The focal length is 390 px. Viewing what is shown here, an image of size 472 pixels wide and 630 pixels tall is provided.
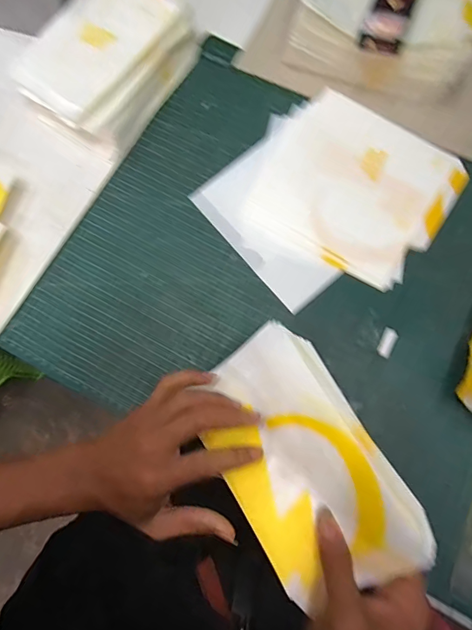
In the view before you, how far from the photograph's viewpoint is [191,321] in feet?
1.359

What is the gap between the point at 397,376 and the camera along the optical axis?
0.399m

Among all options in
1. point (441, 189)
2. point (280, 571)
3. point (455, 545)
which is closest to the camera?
point (280, 571)

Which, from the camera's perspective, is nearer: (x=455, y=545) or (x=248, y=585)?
(x=455, y=545)

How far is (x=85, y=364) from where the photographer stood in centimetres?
40.6

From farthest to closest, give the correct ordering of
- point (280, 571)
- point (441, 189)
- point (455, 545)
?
point (441, 189), point (455, 545), point (280, 571)

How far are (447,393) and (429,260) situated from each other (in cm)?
14.2

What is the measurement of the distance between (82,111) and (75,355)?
0.860 ft

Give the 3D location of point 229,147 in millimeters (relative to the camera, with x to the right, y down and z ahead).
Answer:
(-8, -196, 451)

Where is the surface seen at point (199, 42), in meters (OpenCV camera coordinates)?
(-0.047, -0.347, 0.488)

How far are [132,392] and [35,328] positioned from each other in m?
0.124

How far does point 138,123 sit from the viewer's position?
18.11 inches

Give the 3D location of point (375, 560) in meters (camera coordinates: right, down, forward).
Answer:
(0.101, 0.178, 0.291)

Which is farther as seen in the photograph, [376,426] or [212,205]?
[212,205]

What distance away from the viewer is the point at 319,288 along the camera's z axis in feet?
1.366

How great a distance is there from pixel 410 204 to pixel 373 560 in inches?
13.65

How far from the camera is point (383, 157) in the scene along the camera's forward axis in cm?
44.7

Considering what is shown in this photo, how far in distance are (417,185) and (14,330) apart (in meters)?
0.465

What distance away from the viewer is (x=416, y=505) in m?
0.283

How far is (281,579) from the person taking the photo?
0.302 metres

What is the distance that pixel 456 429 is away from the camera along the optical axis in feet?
1.260

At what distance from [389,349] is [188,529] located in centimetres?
25.3

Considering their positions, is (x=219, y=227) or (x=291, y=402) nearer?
(x=291, y=402)
